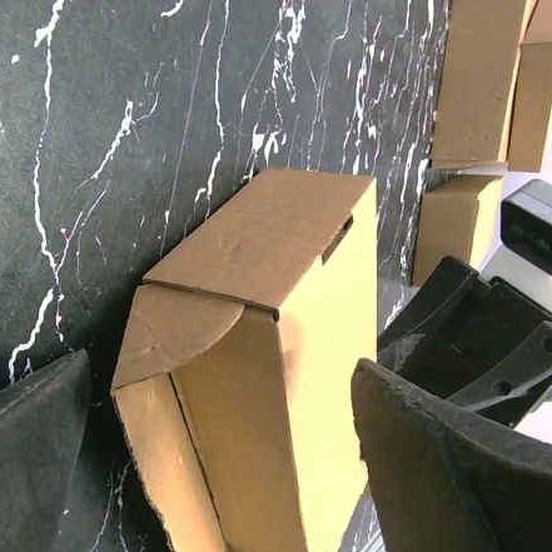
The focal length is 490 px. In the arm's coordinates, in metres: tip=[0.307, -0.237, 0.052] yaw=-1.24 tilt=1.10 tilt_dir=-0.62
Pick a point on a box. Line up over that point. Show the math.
Box: pixel (270, 288)
Spot straight below the gripper: (127, 340)
Offset right in the image ≈ 0.012 m
Offset up in the image ≈ 0.023 m
Image right, in the arm's axes = (cos(yaw), sin(yaw)) = (cos(-1.24), sin(-1.24)) = (0.325, -0.946)
Image up, in the arm's axes = (-sin(yaw), cos(yaw)) = (0.946, 0.325)
Move = offset right × image right + offset up × image up = 0.012 × (0.325, -0.946) + 0.023 × (0.946, 0.325) = (0.026, -0.004) m
Target = tip + move = (0.307, -0.237) + (0.026, -0.004) = (0.333, -0.241) m
Distance to move = √(0.026² + (-0.004)²) = 0.026 m
Already lined up (within 0.02 m)? 0.026 ≥ 0.02, so no
